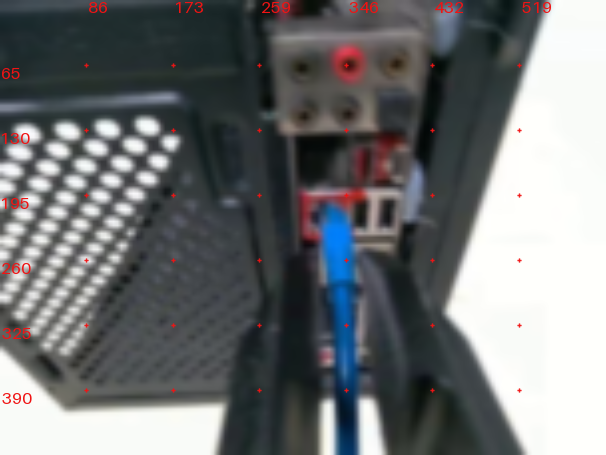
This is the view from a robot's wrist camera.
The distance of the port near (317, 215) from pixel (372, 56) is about 49 mm.
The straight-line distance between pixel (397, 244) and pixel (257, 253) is 49 mm.
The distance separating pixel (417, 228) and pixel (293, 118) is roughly 57 mm.
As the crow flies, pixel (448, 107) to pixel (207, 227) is 78 mm.
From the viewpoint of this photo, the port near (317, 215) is 118 mm away.
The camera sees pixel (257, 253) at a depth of 128 mm.
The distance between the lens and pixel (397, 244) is 130 mm.
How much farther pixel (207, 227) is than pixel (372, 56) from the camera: 29 mm.
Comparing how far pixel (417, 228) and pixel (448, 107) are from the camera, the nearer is pixel (448, 107).
